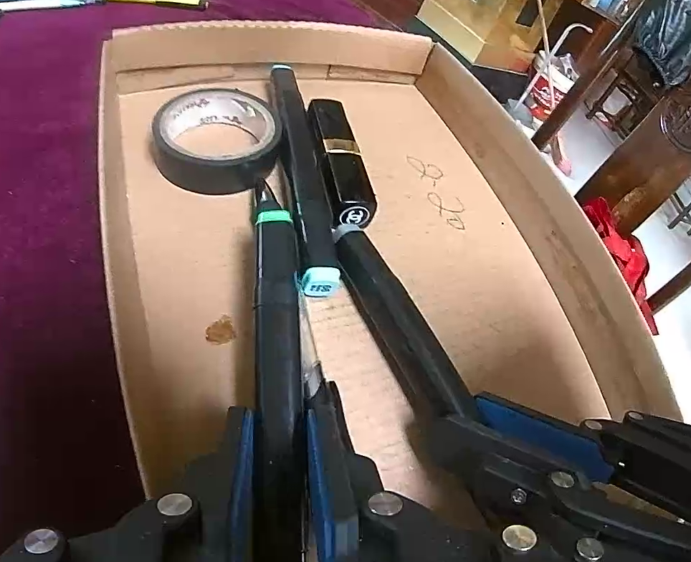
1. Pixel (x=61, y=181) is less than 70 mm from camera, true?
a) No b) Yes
a
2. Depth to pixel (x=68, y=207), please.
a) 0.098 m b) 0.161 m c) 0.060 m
b
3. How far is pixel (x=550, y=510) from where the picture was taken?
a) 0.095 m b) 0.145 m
a
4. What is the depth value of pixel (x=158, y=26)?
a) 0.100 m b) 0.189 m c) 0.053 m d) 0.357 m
b
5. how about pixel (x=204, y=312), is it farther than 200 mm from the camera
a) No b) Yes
a
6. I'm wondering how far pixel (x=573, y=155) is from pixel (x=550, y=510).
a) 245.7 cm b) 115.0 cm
a
